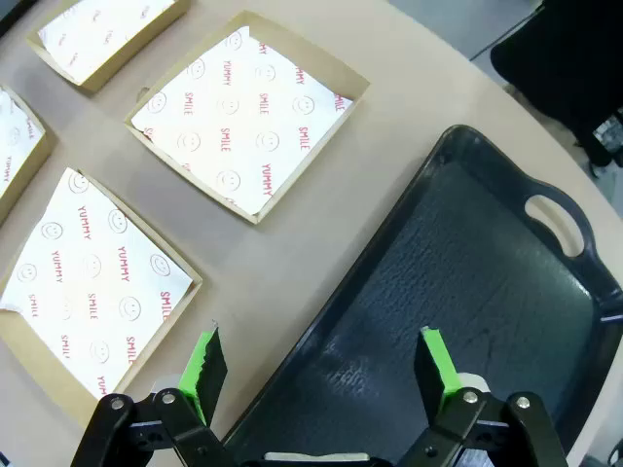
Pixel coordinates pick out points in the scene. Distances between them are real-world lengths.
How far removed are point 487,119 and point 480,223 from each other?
0.364 feet

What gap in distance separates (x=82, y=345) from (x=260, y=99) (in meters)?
0.24

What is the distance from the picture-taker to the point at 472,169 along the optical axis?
283 millimetres

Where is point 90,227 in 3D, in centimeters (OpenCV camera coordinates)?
(-16.2, -1.1, 22.3)

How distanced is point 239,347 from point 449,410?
0.602ft

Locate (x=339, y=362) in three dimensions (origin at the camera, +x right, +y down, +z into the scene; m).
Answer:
(0.019, 0.086, 0.241)

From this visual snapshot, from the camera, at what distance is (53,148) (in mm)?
243

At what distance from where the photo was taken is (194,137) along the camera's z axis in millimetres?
260

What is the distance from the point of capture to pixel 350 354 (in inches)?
9.56

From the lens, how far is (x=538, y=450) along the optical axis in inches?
2.39

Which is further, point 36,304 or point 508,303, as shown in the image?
point 508,303

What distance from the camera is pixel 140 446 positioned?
0.08 m

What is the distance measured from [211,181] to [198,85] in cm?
9.0

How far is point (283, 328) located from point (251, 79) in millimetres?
204

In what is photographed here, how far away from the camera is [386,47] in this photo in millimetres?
300

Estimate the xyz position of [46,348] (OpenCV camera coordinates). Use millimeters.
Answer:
(-213, 86, 217)

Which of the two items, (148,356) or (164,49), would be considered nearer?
(148,356)

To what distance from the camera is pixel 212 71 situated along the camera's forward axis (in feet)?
0.89

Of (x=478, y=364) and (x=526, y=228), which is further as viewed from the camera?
(x=526, y=228)

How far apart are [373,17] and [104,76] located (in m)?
0.27

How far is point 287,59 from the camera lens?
283 millimetres
